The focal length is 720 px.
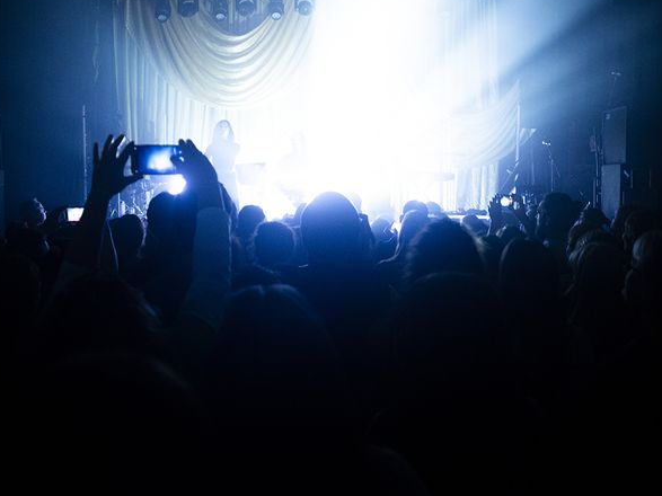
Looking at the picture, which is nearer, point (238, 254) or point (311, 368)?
point (311, 368)

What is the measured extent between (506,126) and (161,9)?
7069 mm

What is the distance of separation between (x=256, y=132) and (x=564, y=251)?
1173 cm

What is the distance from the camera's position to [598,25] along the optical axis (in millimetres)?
11196

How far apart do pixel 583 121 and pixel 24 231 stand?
995 centimetres

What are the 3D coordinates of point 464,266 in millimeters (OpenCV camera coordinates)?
(435, 61, 2376)

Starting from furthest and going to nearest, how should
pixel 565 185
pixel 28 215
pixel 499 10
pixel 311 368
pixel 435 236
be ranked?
pixel 499 10, pixel 565 185, pixel 28 215, pixel 435 236, pixel 311 368

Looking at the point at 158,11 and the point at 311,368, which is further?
the point at 158,11

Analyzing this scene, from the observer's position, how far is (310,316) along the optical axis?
1.25m

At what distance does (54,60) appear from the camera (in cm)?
1271

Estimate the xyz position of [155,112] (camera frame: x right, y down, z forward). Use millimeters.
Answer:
(-3730, -2880, 15157)

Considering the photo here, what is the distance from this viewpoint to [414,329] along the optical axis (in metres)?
1.68

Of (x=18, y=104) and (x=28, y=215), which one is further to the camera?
(x=18, y=104)

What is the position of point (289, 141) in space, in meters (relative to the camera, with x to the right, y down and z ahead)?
(-0.90, -2.29, 15.46)

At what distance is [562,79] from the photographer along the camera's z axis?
12426 mm

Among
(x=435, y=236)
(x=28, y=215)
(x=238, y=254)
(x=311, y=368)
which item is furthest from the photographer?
(x=28, y=215)

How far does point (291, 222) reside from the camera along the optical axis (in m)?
6.53

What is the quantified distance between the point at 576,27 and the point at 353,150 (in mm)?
4957

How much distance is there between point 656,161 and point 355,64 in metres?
6.98

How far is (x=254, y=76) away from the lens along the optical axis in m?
14.5

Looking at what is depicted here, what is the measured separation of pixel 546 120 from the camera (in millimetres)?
12764

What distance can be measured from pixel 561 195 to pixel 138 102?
451 inches

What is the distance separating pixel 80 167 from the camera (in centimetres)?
1346
